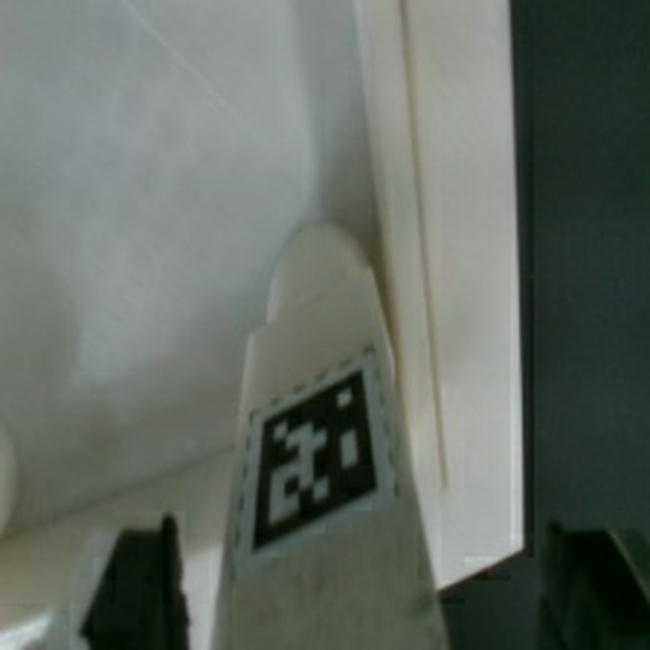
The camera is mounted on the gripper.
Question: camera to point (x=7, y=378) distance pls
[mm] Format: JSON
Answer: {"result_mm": 135}

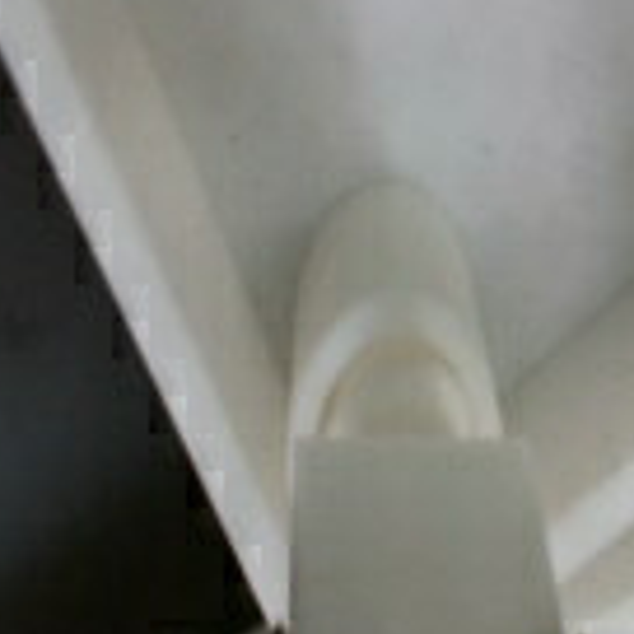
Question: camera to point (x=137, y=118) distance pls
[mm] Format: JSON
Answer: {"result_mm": 116}

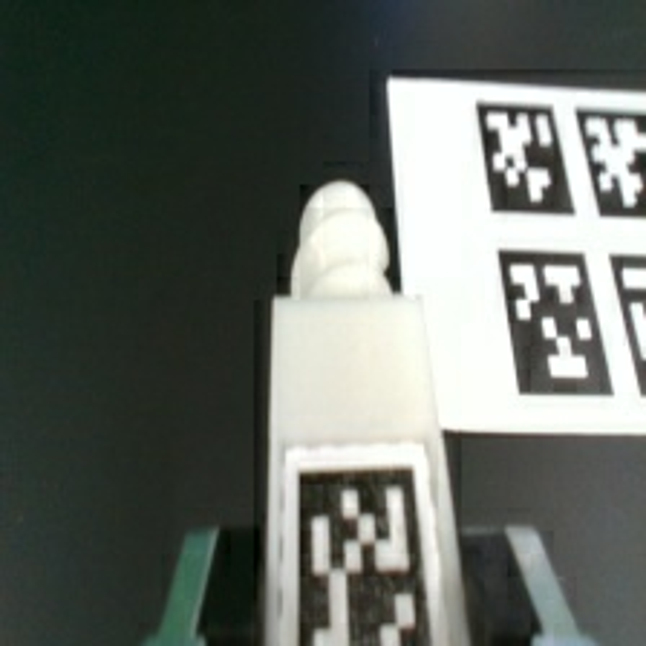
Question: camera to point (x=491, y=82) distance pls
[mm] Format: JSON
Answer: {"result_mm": 282}

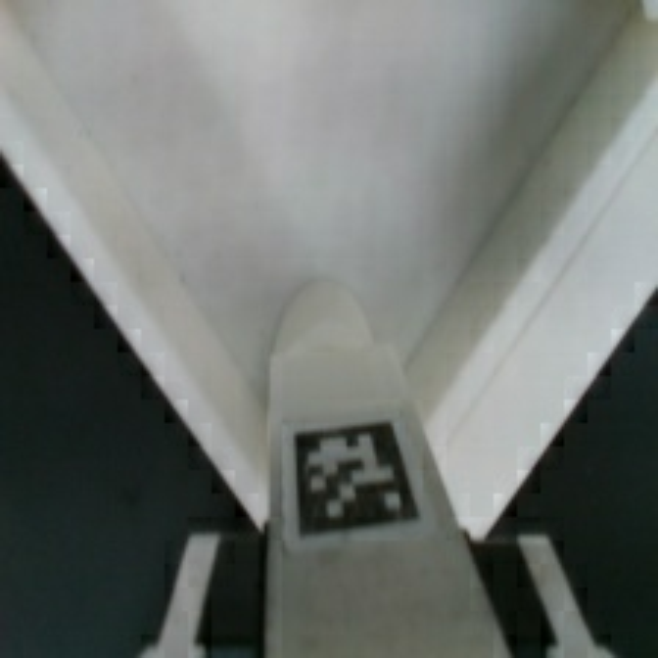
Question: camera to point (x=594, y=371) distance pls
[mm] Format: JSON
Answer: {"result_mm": 128}

